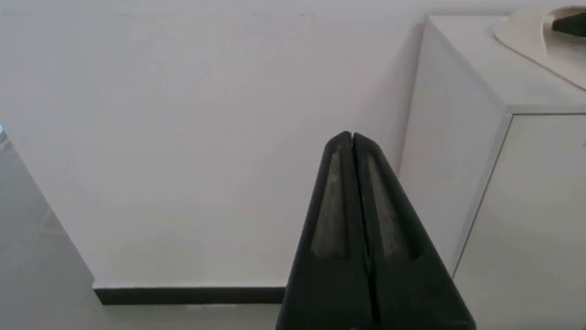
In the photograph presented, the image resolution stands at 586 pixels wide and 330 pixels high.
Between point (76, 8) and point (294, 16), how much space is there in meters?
0.306

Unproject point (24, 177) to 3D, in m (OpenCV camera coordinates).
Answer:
(-0.935, 0.044, 1.364)

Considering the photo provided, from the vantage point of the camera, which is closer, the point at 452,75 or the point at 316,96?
the point at 452,75

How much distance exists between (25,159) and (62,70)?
213mm

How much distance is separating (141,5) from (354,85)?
0.330 metres

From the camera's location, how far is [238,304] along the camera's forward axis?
3.183ft

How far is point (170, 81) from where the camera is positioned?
599 millimetres

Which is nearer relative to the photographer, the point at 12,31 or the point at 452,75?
the point at 452,75

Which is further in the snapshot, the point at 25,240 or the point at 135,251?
the point at 25,240

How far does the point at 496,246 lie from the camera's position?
1.272 feet

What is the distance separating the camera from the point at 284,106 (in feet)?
2.034

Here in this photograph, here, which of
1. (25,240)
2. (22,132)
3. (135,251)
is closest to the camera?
(22,132)

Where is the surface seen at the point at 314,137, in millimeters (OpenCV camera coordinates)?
(39, -49, 656)

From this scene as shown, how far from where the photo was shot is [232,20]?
53.8 centimetres

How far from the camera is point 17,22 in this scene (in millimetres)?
554

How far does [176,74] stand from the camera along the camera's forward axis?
0.592 m

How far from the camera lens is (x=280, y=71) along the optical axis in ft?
1.914

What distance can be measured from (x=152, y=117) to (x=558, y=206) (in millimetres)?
595

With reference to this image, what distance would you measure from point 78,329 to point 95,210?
366mm

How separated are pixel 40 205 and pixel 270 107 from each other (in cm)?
103.2

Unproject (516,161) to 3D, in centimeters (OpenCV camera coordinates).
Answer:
(20.1, -0.3, 31.7)

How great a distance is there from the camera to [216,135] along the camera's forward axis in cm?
66.0

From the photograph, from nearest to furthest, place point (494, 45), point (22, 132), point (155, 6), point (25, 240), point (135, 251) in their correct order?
1. point (494, 45)
2. point (155, 6)
3. point (22, 132)
4. point (135, 251)
5. point (25, 240)
